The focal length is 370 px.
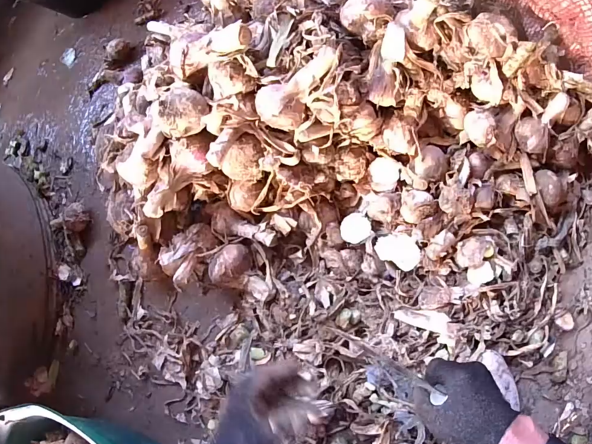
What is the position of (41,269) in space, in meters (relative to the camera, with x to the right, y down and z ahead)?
(-0.461, 0.066, 0.555)

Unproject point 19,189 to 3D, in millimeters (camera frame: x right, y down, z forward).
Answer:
(-520, -88, 563)

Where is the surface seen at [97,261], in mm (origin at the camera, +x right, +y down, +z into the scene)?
(-352, 57, 590)

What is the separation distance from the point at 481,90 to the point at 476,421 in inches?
14.41

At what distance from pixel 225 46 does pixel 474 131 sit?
28.6 centimetres

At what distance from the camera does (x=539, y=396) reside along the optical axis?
400 mm

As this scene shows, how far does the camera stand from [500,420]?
26.6 centimetres

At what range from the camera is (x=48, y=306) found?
57.1cm

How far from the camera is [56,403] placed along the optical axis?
2.043ft

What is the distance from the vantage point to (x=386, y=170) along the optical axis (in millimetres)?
445

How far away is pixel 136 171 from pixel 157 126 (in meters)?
0.06

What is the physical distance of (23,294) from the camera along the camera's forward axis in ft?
1.60

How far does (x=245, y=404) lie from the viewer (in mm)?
307

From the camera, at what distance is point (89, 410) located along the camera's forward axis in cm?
59.0

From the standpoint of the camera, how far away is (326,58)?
1.158 ft
